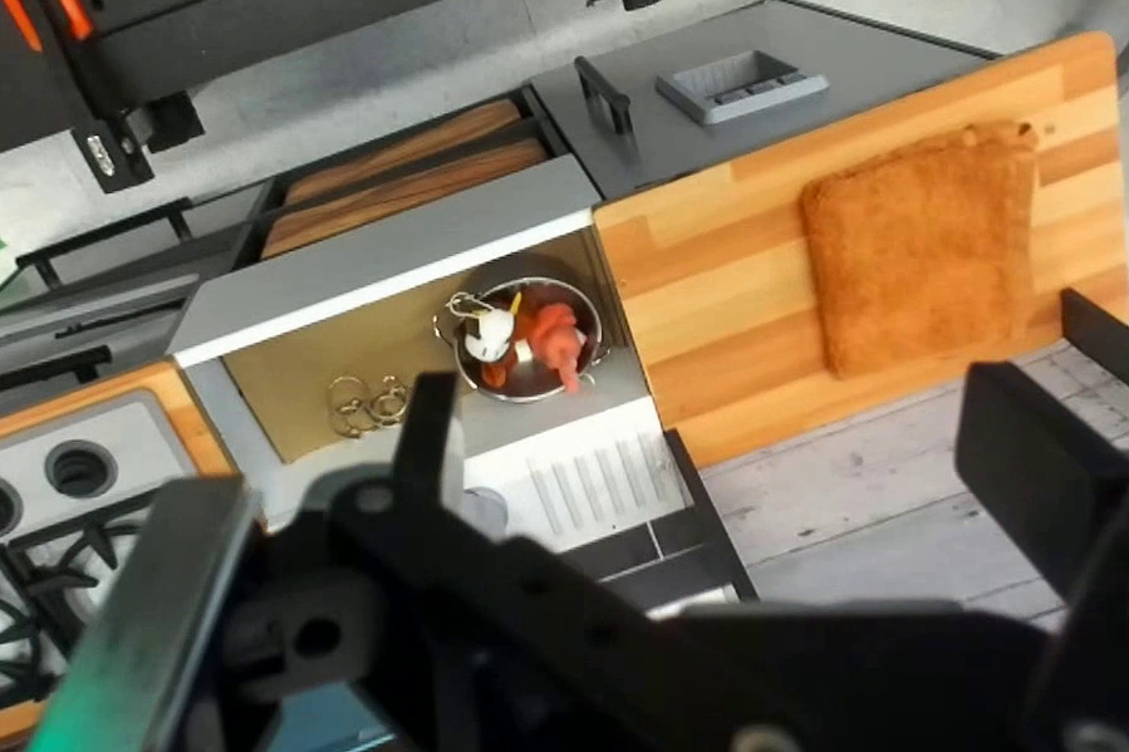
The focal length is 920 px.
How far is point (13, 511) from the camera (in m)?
0.664
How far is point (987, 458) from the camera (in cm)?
15.5
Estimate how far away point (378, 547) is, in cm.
10.6
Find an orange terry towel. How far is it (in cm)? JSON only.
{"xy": [918, 221], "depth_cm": 67.9}
